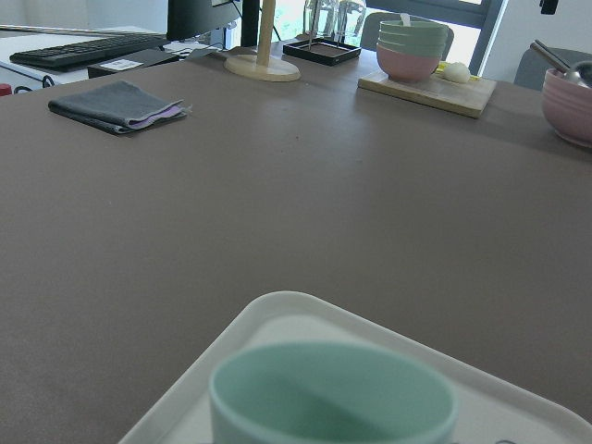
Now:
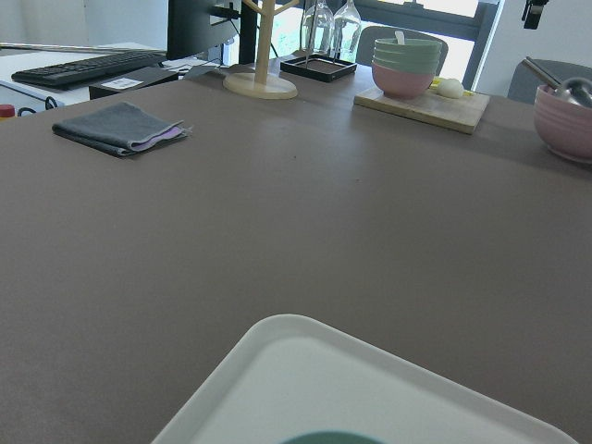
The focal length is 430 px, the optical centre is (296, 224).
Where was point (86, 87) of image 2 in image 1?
[85, 68]
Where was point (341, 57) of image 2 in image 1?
[345, 41]
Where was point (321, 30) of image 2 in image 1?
[325, 12]
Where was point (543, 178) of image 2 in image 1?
[551, 162]
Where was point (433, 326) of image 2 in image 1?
[437, 306]
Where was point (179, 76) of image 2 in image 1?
[180, 58]
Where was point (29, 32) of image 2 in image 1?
[28, 16]
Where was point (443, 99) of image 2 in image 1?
[449, 83]
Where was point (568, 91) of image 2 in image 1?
[578, 73]
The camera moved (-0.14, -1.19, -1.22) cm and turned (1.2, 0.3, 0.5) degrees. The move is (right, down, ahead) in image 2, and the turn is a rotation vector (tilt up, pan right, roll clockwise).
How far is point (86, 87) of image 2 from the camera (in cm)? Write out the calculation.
Same point in image 1: (85, 68)
Lens distortion: small
Without the rotation = (85, 68) rotated by (-1.2, -0.3, -0.5) degrees = (82, 80)
Disparity in y = 80 − 87 = -7 px, too small to triangulate
Depth ≈ 104.2 cm
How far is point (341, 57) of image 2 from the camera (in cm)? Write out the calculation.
Same point in image 1: (345, 41)
Lens distortion: small
Without the rotation = (345, 41) rotated by (-1.2, -0.3, -0.5) degrees = (341, 51)
Disparity in y = 51 − 57 = -6 px, too small to triangulate
Depth ≈ 121.1 cm
